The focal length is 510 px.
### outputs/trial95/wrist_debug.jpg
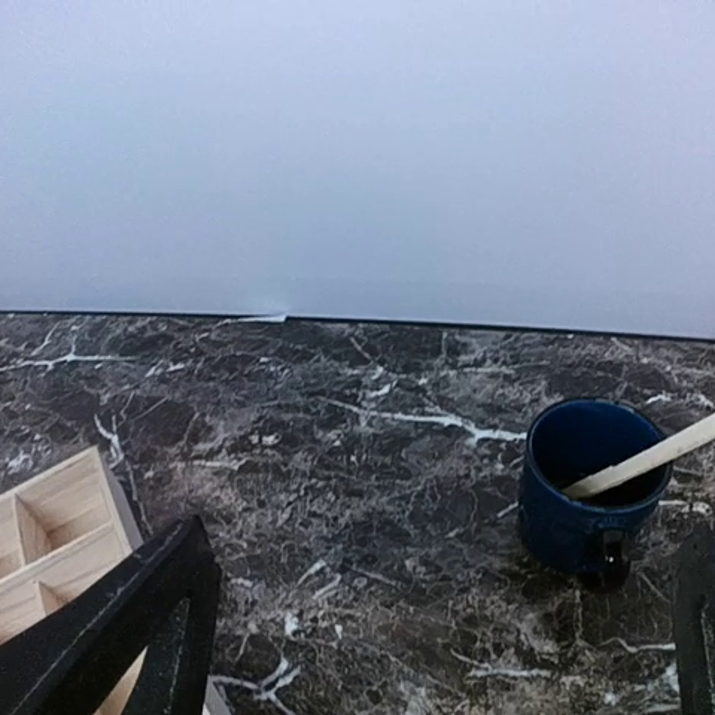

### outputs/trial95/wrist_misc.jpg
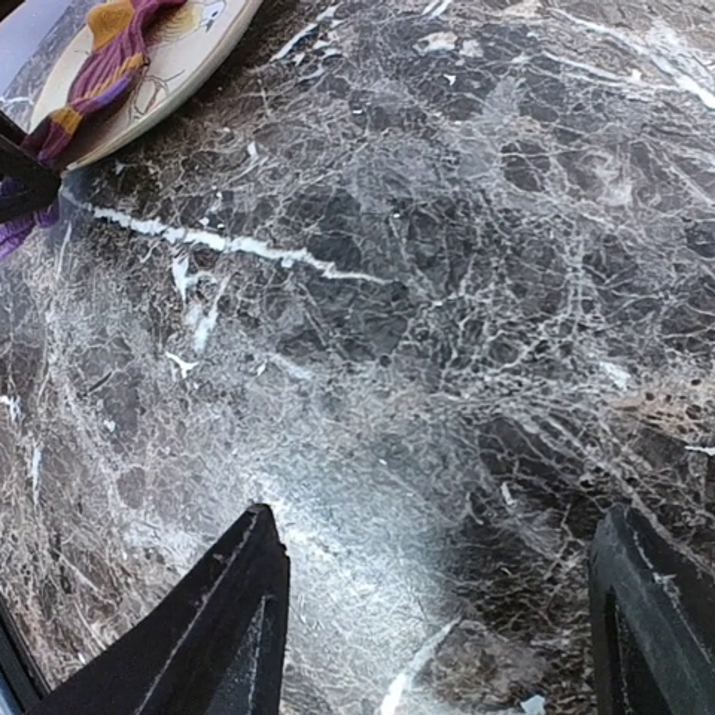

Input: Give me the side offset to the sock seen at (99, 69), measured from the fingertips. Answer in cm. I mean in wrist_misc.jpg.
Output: 19.8 left
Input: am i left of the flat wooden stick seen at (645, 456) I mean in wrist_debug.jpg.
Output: Yes.
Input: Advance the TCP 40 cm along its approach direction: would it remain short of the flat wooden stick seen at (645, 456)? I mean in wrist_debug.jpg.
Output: No.
